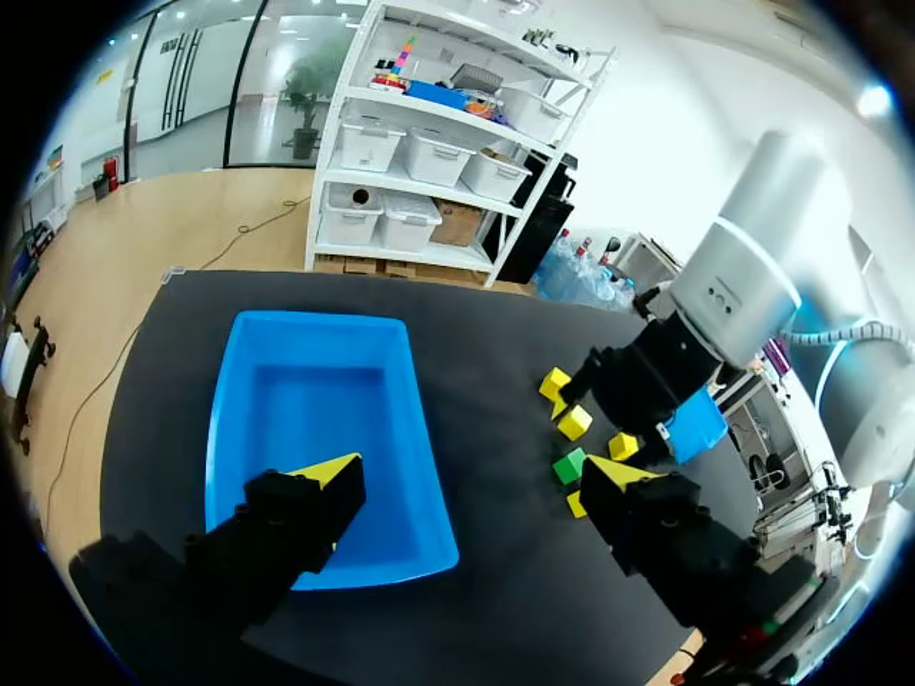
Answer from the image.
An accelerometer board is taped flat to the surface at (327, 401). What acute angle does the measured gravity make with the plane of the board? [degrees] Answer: 89
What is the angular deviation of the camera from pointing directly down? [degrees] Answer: 48
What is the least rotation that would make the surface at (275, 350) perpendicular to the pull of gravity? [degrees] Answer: 87
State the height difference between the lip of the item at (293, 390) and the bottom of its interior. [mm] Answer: 62
